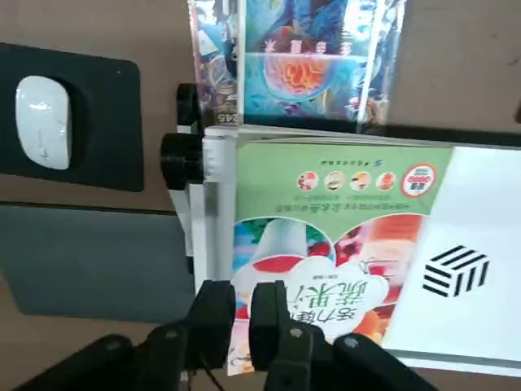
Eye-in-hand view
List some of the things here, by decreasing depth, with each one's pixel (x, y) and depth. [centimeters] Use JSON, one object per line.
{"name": "dark gray laptop", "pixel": [106, 264], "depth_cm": 46.9}
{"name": "black mouse pad", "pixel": [104, 93], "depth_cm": 36.3}
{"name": "white computer mouse", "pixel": [42, 104], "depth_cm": 35.2}
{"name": "green recipe book", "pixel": [340, 225], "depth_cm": 25.6}

